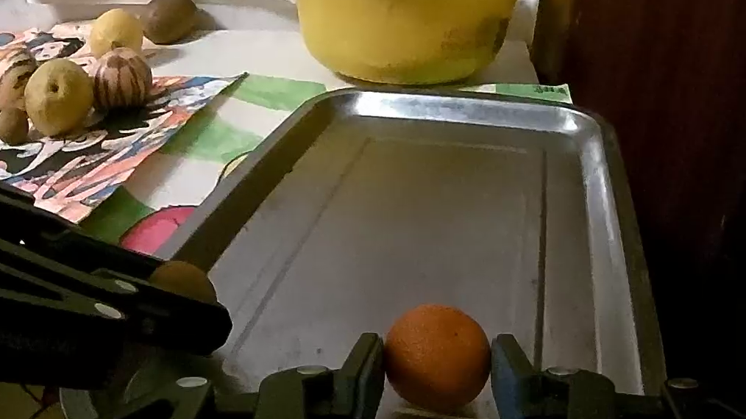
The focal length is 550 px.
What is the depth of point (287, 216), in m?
0.266
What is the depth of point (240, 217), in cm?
25.6
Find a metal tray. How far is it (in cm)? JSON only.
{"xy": [384, 202], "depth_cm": 28.2}
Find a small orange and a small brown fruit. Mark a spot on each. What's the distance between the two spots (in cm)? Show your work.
Small orange: at (437, 351), depth ≈ 13.9 cm
Small brown fruit: at (171, 16), depth ≈ 49.1 cm
Difference in the image plane ≈ 36.4 cm
Depth difference = 49.1 - 13.9 = 35.2 cm
Straight-line distance = √(difference in the image plane² + depth difference²) = √(36.4² + 35.2²) = 50.6 cm
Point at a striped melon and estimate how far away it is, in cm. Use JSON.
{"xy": [122, 79], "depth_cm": 34.4}
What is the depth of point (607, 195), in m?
0.265
